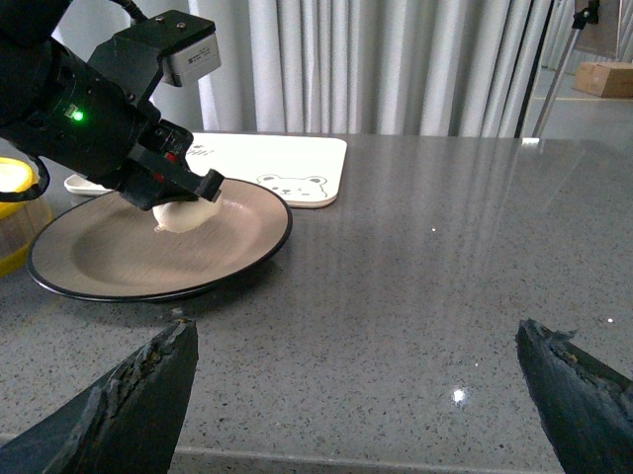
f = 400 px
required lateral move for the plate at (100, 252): Left
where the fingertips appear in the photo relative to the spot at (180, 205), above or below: Below
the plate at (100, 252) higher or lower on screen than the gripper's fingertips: Higher
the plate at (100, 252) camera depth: 35.5 cm
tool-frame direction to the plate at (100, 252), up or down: Down
